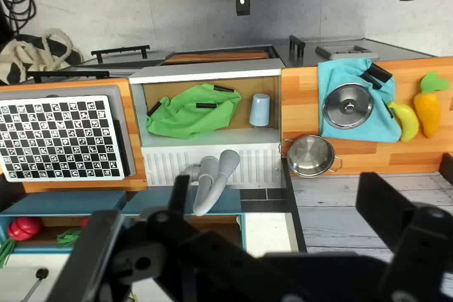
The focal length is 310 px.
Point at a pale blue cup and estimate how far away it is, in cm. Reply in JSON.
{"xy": [259, 110], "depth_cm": 72.1}
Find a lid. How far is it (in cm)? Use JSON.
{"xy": [348, 105], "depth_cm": 62.8}
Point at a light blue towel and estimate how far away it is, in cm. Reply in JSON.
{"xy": [379, 121], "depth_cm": 63.5}
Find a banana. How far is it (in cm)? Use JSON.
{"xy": [406, 121], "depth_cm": 61.6}
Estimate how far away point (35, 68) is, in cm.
119.6
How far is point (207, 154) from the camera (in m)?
0.72
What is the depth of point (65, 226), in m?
0.80
